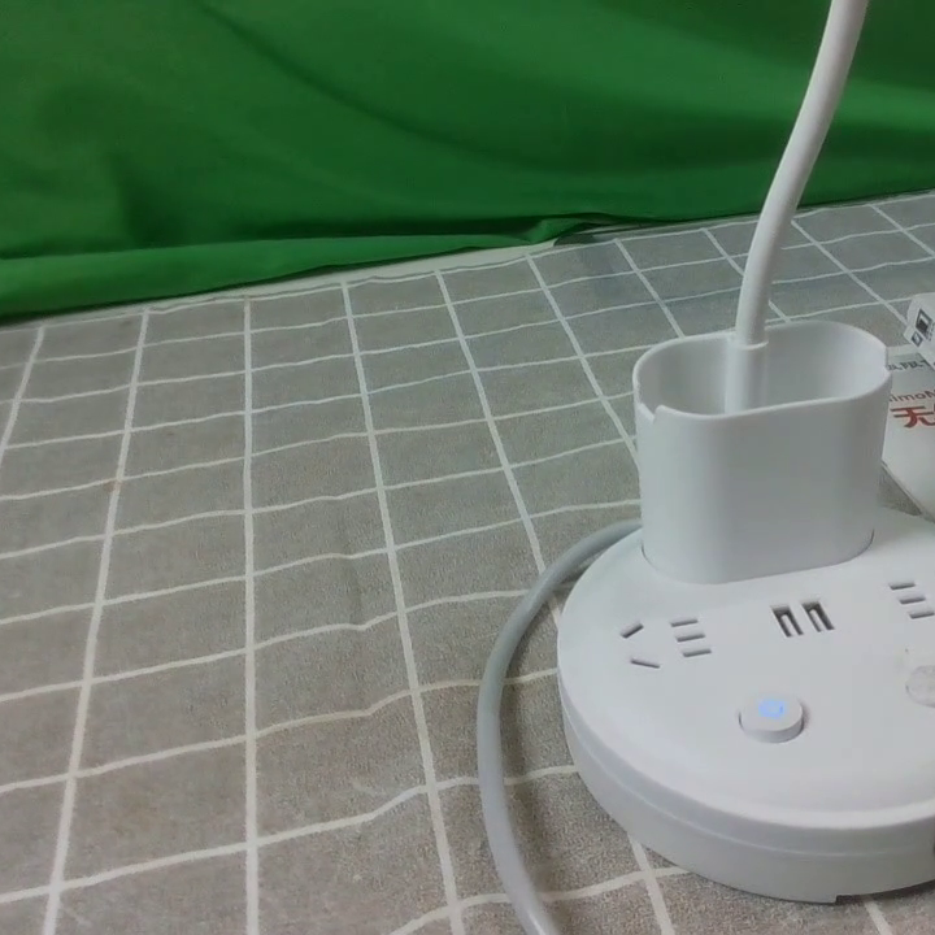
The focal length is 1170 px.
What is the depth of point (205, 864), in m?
0.29
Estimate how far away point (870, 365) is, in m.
0.32
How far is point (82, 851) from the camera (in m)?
0.30
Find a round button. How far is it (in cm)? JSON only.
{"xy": [773, 716], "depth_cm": 27.8}
